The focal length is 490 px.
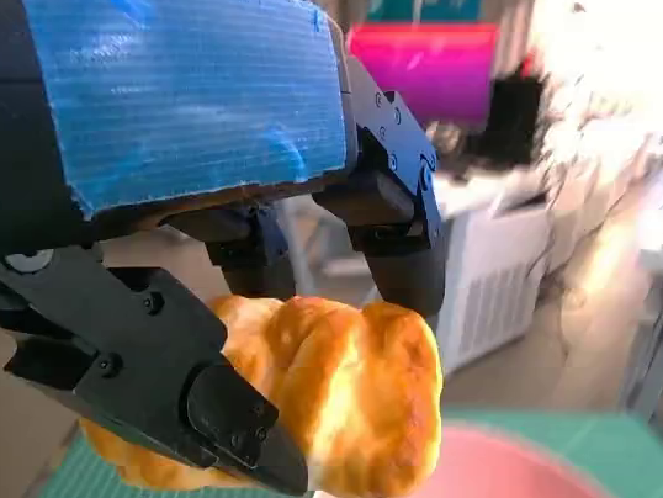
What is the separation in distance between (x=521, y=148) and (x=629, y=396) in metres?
0.942

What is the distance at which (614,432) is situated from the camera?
50.5 cm

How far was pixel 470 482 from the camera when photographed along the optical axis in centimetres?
34.2

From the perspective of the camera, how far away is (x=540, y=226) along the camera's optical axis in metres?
1.856

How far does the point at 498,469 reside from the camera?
339 mm

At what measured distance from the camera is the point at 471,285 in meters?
1.614

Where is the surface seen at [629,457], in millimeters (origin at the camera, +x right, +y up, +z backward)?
(298, -209, -469)

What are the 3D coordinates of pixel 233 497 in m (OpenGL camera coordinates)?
(-0.081, -0.205, -0.398)

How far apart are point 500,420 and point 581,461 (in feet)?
0.276

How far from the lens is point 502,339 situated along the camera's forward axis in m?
1.924

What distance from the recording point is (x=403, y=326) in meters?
0.140

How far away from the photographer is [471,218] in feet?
4.866

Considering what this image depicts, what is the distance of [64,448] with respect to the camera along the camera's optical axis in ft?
1.447

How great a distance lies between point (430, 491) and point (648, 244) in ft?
3.017

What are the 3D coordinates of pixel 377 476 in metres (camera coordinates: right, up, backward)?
(0.013, -0.062, -0.129)
